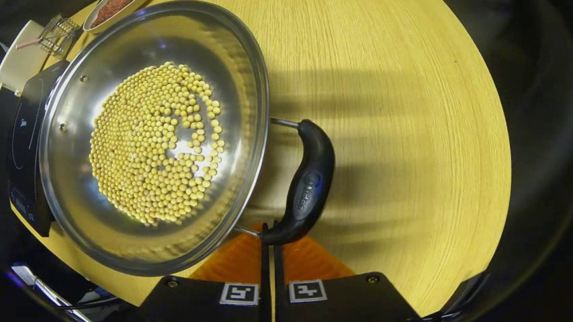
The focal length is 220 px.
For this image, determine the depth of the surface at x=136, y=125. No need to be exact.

Depth: 0.19m.

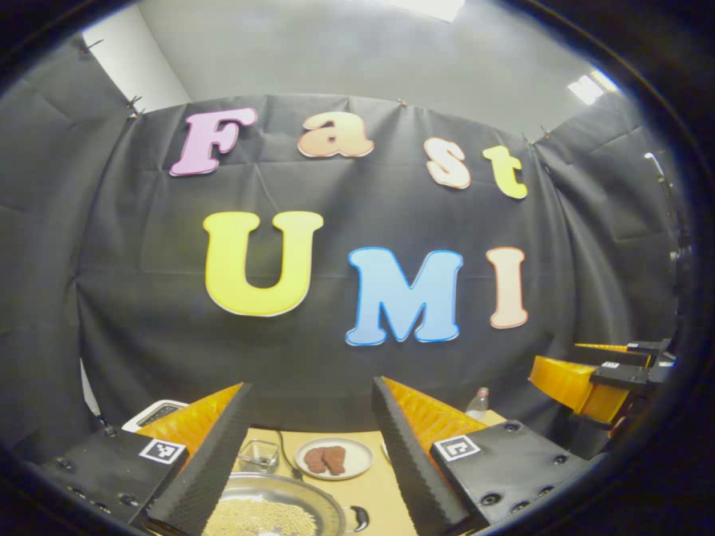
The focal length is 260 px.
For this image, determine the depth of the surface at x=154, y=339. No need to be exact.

Depth: 0.59m.

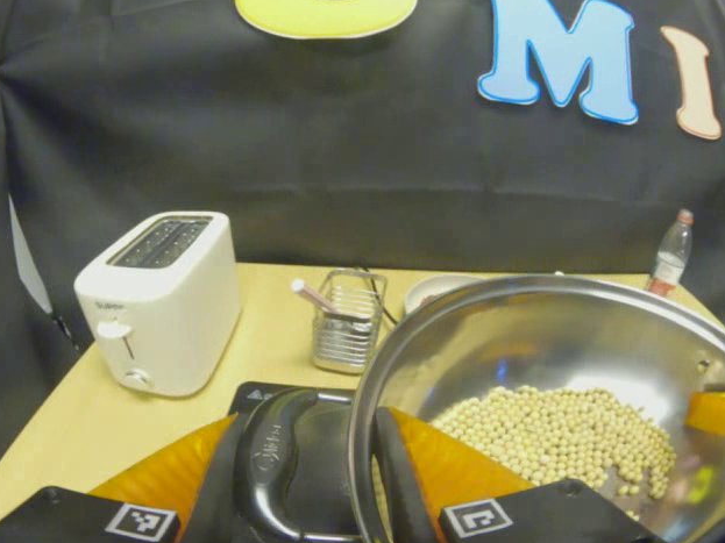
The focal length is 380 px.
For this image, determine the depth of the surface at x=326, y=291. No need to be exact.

Depth: 0.52m.

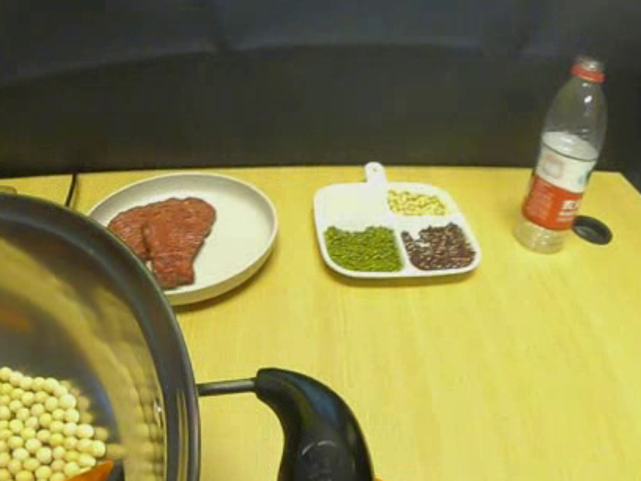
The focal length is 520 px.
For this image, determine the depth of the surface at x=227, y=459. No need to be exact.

Depth: 0.31m.

